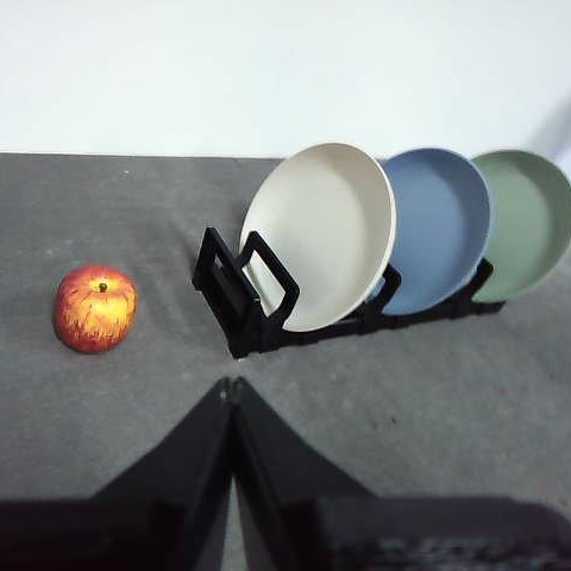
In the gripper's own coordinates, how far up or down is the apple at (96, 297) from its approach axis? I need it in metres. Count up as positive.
-0.10
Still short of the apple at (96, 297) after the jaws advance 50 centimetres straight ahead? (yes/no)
no
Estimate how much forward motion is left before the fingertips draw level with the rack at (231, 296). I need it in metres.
0.39
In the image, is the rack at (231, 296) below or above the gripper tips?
above
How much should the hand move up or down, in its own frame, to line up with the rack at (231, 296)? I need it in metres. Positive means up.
-0.13
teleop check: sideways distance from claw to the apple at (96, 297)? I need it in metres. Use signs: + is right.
-0.12
